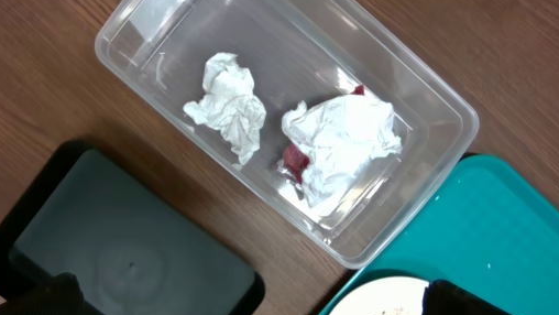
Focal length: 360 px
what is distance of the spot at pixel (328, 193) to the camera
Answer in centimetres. It's roughly 37.2 centimetres from the lens.
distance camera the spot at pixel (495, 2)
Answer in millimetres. Close to 450 millimetres.
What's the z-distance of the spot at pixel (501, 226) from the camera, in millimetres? Approximately 446 millimetres.
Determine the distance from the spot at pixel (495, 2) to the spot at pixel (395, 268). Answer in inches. About 13.4 inches apart.
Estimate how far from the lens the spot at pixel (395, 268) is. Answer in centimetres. Its depth is about 43.2 centimetres.
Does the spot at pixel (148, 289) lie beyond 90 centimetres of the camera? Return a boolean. False
